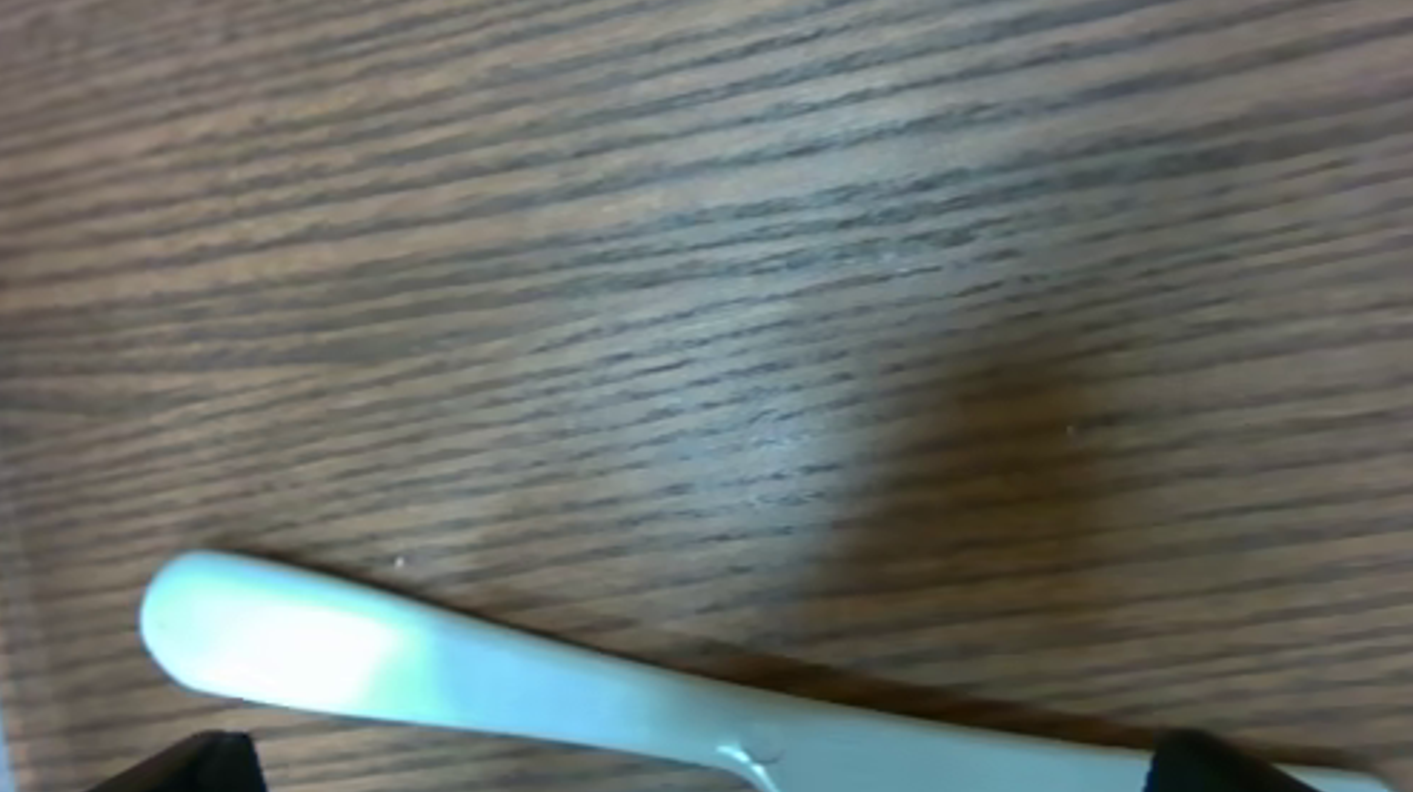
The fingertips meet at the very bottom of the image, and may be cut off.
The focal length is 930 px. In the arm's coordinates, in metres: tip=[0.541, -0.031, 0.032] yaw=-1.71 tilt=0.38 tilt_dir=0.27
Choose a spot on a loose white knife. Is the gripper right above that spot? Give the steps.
Loose white knife: at (647, 707)
Where the gripper would land: (734, 656)
Offset right in the picture ≈ -0.012 m
Offset up in the picture ≈ -0.008 m
Picture right, in the arm's axes = (cos(yaw), sin(yaw)) = (cos(-1.71), sin(-1.71)) = (-0.139, -0.990)
Picture up, in the arm's axes = (-sin(yaw), cos(yaw)) = (0.990, -0.139)
Move = offset right · picture right + offset up · picture up = -0.012 · (-0.139, -0.990) + (-0.008) · (0.990, -0.139) = (-0.006, 0.013) m
Goal = tip + move = (0.541, -0.031) + (-0.006, 0.013) = (0.535, -0.018) m
Length of the move = √((-0.006)² + 0.013²) = 0.014 m
Lined up (within 0.02 m)? 0.014 < 0.02, so yes
